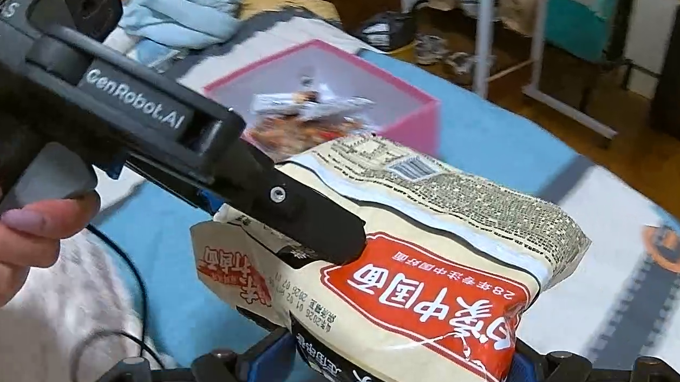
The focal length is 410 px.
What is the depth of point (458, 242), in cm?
14.0
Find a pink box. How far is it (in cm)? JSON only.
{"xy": [399, 101], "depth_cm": 51.0}
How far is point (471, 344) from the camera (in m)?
0.108
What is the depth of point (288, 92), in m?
0.629
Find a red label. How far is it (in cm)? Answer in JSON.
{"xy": [462, 311], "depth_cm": 11.5}
